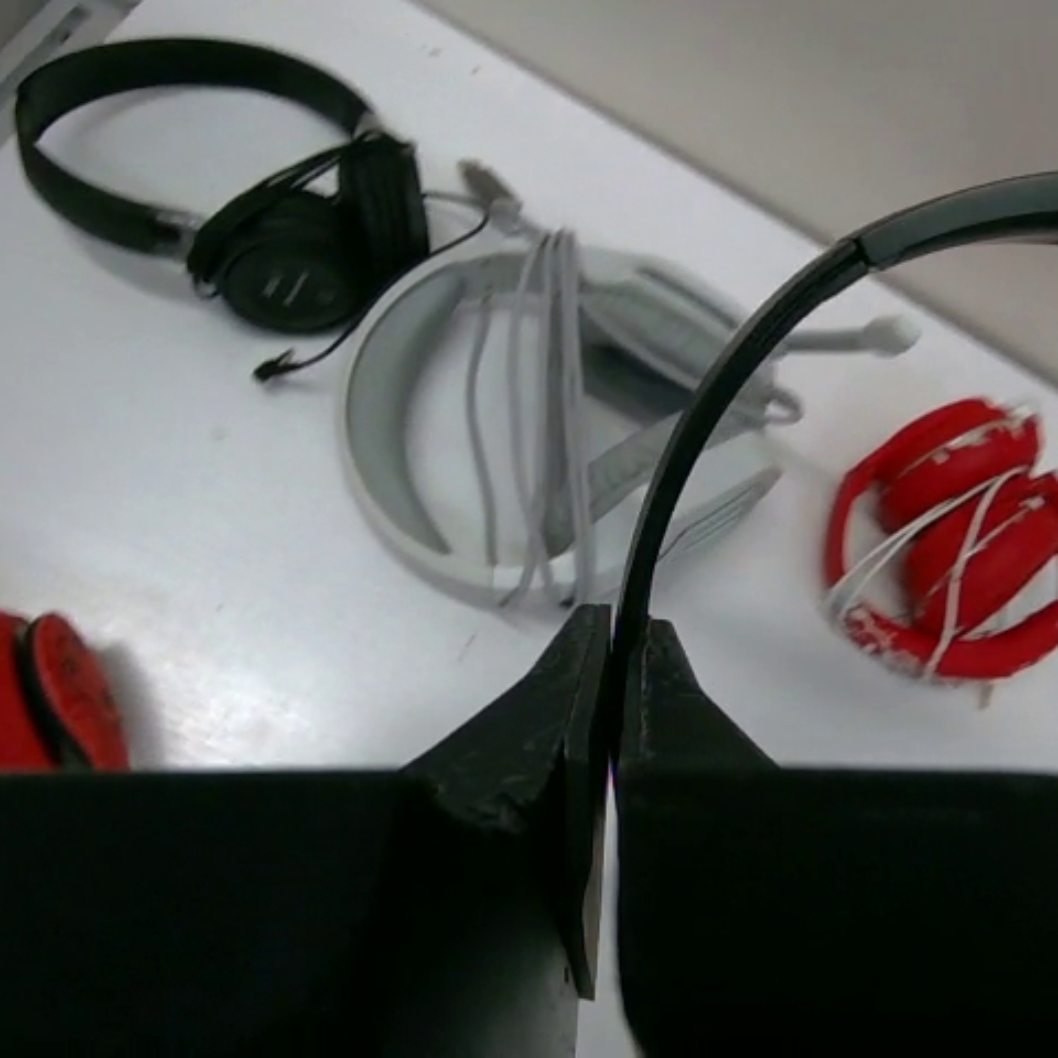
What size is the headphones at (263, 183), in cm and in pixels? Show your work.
Actual size: about 18.1 cm
Edge pixels: (47, 64), (411, 266)
Size in pixels = sqrt((411 - 47)^2 + (266 - 64)^2) = 416 px
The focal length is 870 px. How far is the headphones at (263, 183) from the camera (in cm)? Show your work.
Distance = focal length * actual size / size in pixels = 870 * 18.1 / 416 = 37.9 cm
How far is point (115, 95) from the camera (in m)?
0.426
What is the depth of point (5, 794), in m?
0.035
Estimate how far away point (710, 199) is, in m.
0.527
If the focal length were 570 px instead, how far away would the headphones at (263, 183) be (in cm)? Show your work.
Distance = focal length * actual size / size in pixels = 570 * 18.1 / 416 = 24.8 cm
